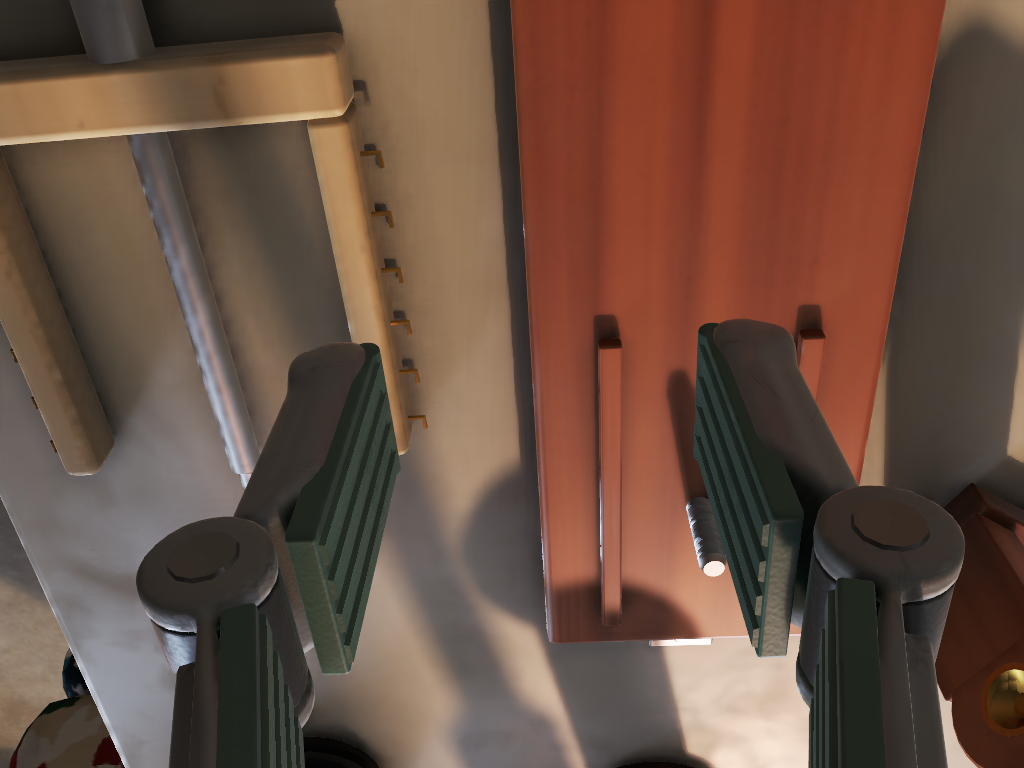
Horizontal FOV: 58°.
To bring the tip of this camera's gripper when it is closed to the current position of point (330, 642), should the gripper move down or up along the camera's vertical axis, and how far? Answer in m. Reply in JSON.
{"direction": "down", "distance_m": 0.023}

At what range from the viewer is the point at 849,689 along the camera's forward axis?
83 mm

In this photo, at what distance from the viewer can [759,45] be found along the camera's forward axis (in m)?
0.217

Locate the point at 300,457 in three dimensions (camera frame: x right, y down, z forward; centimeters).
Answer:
(-2.7, 0.9, 11.7)

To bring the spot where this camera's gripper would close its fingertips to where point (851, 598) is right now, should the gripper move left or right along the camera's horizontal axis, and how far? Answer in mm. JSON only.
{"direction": "right", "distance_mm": 29}

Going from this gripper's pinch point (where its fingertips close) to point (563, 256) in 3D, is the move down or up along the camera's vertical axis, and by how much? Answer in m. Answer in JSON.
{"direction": "up", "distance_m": 0.043}

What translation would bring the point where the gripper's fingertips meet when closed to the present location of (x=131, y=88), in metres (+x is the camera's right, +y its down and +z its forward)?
(-0.098, -0.082, 0.092)

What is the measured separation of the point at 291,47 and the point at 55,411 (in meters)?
0.135

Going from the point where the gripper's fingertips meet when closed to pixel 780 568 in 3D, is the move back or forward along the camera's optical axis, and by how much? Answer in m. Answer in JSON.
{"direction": "back", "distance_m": 0.029}

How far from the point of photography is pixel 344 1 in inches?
9.19

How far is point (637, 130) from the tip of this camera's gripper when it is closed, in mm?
119

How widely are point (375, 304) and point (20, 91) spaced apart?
10.1 cm

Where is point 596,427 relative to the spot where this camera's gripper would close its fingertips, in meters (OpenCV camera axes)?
(0.021, 0.004, 0.140)

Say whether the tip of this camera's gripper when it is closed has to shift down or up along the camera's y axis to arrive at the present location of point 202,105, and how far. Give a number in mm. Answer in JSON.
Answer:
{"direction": "up", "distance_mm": 78}

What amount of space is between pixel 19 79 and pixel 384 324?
4.27 inches

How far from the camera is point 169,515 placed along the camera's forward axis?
0.325 meters

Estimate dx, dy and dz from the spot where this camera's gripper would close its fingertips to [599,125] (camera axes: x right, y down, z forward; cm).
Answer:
(1.7, -7.3, 9.1)

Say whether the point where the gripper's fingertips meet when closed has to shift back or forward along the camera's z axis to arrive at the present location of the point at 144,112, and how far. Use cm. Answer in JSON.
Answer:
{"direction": "forward", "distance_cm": 9.5}

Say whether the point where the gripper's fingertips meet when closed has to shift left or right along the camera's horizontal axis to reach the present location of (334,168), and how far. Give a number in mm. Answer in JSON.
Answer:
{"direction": "left", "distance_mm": 50}

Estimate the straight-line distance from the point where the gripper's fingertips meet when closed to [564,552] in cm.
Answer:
17.4
